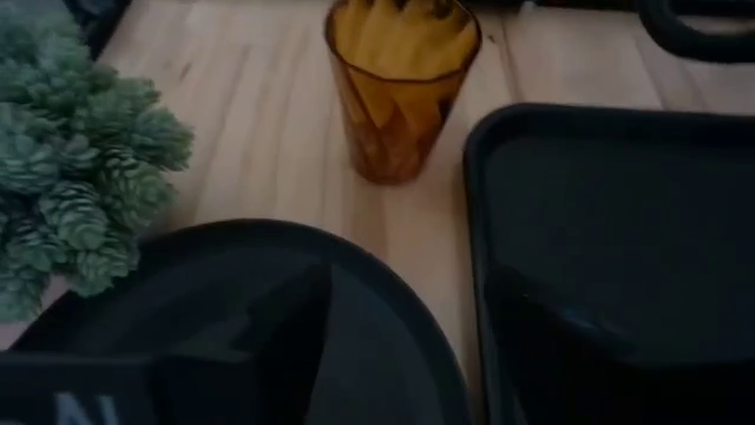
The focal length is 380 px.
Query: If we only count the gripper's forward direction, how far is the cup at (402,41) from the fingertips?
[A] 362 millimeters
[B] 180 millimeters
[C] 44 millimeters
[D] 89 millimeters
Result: B
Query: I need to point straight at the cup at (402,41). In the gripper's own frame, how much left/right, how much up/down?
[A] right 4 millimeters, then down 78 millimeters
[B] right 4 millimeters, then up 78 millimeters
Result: B
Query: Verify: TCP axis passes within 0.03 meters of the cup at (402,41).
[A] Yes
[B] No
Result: B
